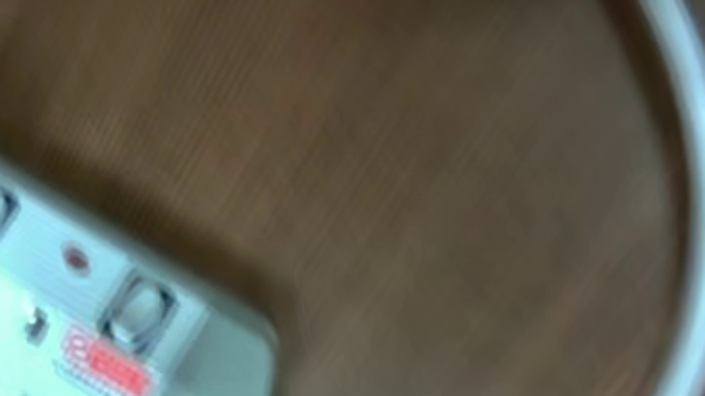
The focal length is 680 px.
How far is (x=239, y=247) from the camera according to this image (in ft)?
0.68

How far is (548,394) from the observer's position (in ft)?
0.69

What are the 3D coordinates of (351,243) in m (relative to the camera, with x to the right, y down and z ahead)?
(-0.001, 0.014, 0.207)

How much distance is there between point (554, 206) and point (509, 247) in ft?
0.06

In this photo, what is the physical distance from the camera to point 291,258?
207 mm

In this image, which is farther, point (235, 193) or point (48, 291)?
point (235, 193)

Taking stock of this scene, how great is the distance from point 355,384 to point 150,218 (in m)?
0.08

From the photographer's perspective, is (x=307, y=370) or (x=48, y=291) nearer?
(x=48, y=291)

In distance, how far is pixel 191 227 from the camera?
206mm

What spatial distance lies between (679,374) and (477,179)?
0.275ft

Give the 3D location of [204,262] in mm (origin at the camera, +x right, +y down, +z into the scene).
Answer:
(-47, 20, 207)

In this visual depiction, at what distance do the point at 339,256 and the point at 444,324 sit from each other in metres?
0.04

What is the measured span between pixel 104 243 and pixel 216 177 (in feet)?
0.13

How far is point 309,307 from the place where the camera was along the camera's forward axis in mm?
208

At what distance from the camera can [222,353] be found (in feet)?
0.62

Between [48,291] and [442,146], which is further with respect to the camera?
[442,146]

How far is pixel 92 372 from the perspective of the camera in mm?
183

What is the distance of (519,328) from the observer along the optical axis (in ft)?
0.69

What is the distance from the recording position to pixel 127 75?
0.20 m

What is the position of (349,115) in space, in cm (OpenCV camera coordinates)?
(-0.1, -2.5, 20.3)

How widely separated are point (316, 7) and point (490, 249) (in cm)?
8.9
